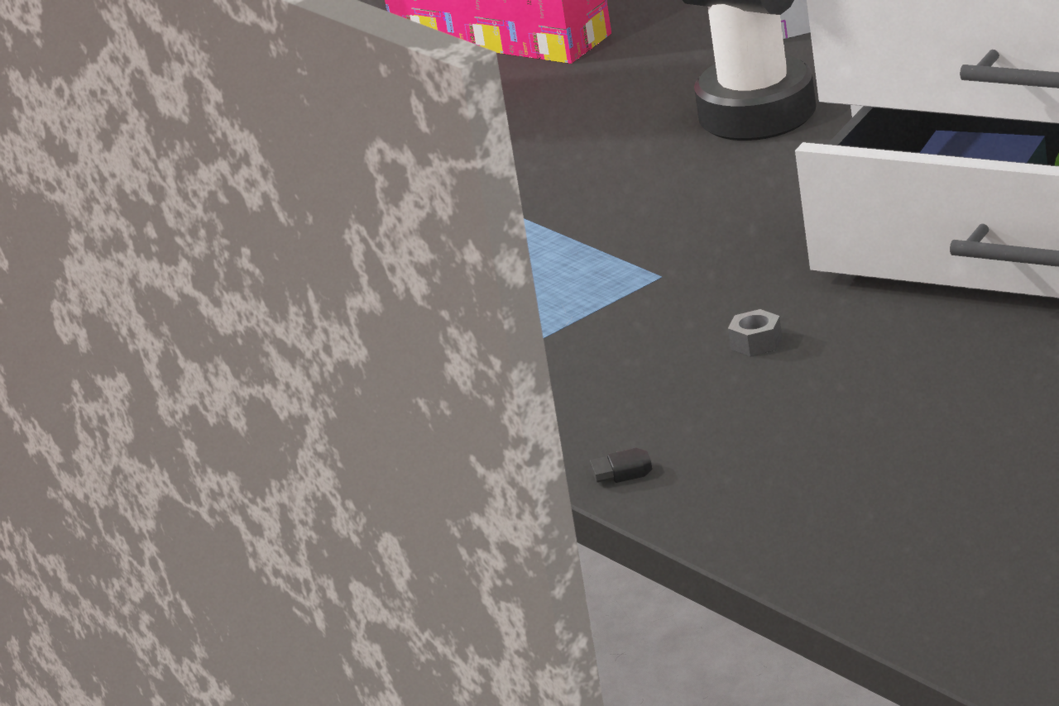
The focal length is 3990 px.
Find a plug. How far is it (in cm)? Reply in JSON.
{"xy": [621, 465], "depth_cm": 260.3}
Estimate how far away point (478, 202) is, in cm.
178.1
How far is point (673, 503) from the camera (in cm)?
257.4
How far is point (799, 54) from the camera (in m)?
3.16
